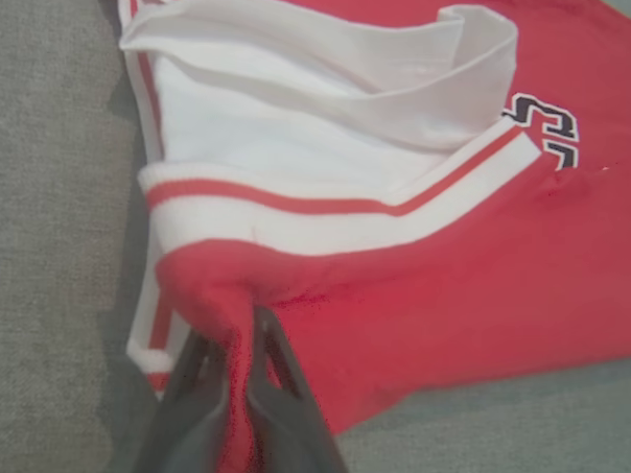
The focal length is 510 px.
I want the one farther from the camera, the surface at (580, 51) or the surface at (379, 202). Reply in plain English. My answer is the surface at (580, 51).
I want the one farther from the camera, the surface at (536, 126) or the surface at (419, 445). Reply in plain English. My answer is the surface at (536, 126).
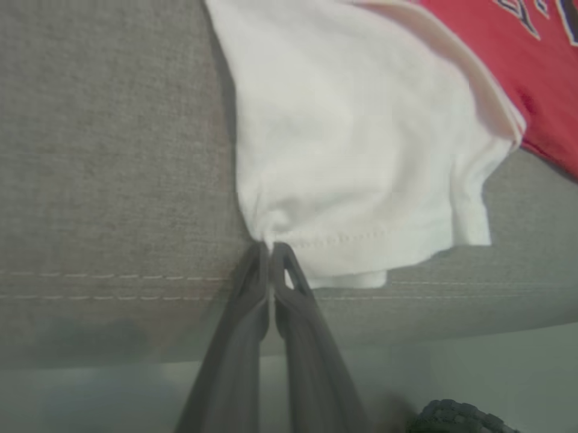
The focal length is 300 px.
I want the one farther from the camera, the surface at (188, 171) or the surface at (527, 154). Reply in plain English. My answer is the surface at (527, 154).
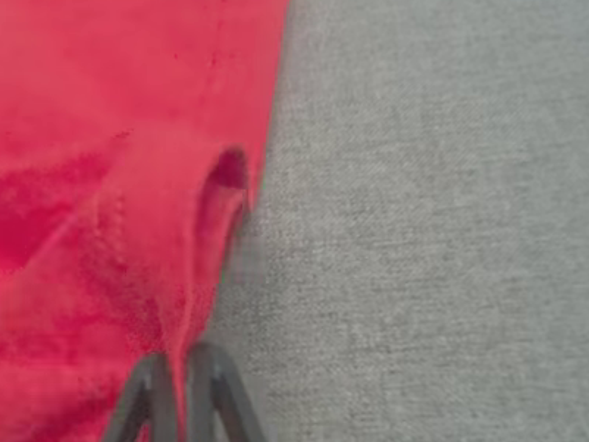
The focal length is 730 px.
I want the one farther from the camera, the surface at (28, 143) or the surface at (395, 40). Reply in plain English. My answer is the surface at (395, 40).
